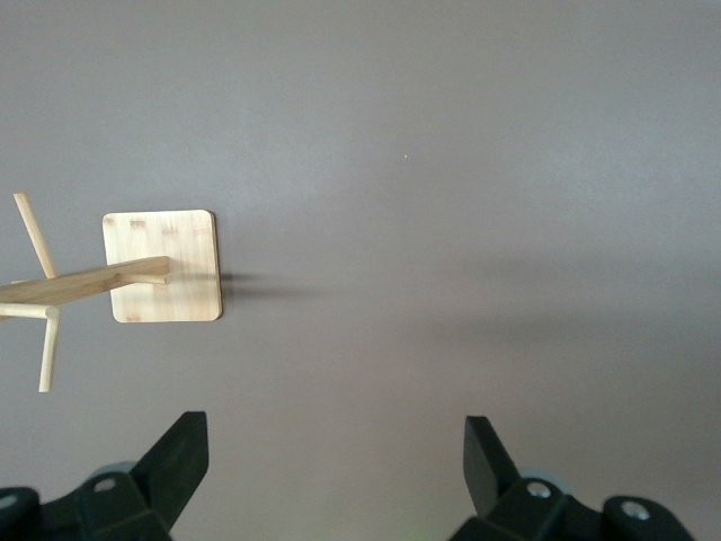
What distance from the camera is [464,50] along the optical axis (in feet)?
1.896

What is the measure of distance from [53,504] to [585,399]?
0.679m

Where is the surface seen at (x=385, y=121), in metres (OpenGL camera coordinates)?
(0.030, 0.210, -0.595)

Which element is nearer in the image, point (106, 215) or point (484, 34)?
point (484, 34)

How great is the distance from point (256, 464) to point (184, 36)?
628 millimetres

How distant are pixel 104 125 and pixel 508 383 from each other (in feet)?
2.251

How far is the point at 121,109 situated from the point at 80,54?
89mm

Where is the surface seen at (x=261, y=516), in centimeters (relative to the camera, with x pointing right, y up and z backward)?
(-16.1, -38.1, -68.5)

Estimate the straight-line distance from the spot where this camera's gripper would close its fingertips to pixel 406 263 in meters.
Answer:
0.468

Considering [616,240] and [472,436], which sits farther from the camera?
[616,240]

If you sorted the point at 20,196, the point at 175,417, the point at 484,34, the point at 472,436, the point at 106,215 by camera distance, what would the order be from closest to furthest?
the point at 472,436
the point at 20,196
the point at 484,34
the point at 106,215
the point at 175,417

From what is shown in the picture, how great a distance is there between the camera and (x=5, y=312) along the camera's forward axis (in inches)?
13.31

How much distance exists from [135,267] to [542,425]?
60.3 centimetres

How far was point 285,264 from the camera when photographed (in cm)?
62.7

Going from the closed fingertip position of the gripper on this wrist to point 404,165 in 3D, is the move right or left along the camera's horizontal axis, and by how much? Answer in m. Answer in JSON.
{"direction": "right", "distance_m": 0.067}

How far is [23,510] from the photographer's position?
98mm

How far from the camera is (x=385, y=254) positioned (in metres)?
0.619

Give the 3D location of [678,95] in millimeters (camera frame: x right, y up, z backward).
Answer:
(419, 240, -577)

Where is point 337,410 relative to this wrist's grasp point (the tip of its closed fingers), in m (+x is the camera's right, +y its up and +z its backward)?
(-0.030, -0.141, -0.491)

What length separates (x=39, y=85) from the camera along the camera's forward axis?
604mm

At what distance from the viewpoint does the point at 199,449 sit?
0.146 m

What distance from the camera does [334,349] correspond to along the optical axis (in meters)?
0.642

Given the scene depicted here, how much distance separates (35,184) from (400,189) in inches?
20.63

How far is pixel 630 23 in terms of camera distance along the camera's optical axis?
0.566m

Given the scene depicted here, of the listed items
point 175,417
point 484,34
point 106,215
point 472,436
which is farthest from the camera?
point 175,417

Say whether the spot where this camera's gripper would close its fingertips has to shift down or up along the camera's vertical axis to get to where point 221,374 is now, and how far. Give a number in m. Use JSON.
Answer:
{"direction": "down", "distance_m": 0.087}

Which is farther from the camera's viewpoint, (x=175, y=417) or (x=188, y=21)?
(x=175, y=417)
